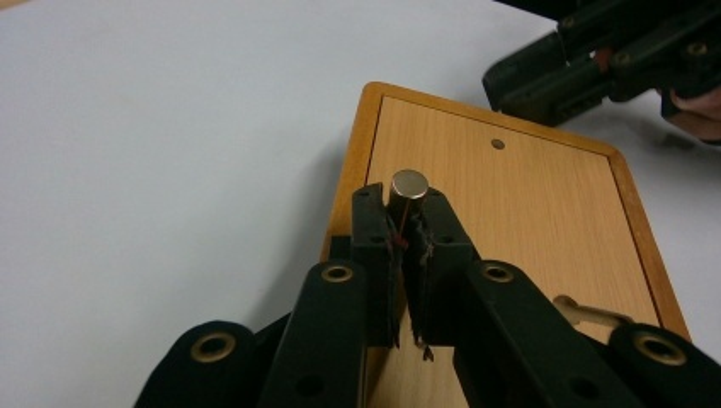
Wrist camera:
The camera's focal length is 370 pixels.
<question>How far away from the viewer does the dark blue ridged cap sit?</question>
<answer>No dark blue ridged cap in view</answer>
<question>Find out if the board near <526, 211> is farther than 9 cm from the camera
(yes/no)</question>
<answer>Yes</answer>
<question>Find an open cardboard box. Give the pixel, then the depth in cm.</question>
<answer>Not in frame</answer>
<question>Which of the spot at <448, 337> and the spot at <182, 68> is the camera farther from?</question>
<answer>The spot at <182, 68></answer>
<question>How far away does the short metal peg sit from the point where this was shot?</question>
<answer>8.5 cm</answer>
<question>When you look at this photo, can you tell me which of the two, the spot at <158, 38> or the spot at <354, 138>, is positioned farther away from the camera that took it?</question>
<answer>The spot at <158, 38></answer>
